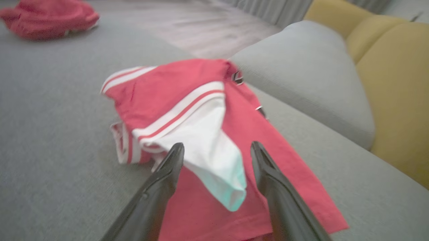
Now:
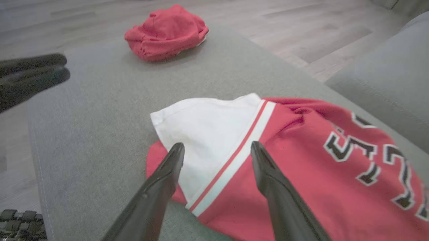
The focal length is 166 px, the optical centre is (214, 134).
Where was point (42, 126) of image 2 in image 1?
out of view
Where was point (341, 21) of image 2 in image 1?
[239, 32]
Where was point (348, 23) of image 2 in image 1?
[244, 34]
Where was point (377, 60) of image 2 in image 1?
[251, 50]
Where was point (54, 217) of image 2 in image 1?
out of view
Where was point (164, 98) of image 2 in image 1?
[47, 67]
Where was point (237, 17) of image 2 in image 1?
[148, 24]
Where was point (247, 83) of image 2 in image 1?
[137, 56]
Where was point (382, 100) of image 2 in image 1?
[256, 76]
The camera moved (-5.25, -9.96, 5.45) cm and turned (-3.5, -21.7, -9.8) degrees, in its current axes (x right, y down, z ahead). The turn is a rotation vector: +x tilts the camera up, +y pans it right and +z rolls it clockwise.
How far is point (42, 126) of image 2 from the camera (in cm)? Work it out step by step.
Same point in image 1: out of view, so can't triangulate
Depth by eye ≈ 24.2 cm
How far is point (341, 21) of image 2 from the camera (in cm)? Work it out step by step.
Same point in image 1: (239, 32)
Lens distortion: too large to triangulate
Depth by eye ≈ 164.1 cm
